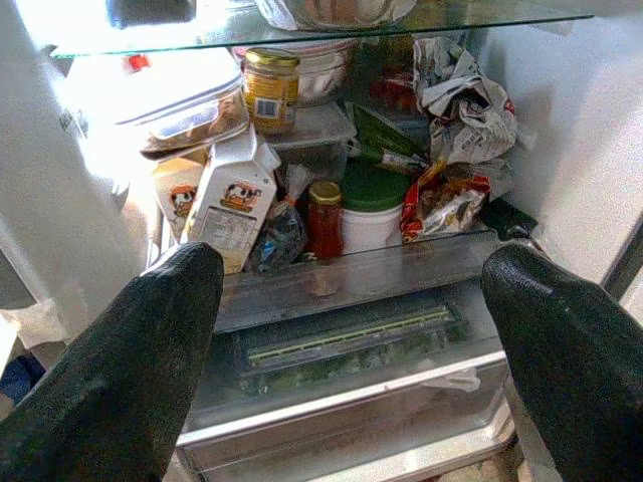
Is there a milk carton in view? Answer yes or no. Yes
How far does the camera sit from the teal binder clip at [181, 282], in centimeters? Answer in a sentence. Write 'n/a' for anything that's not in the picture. n/a
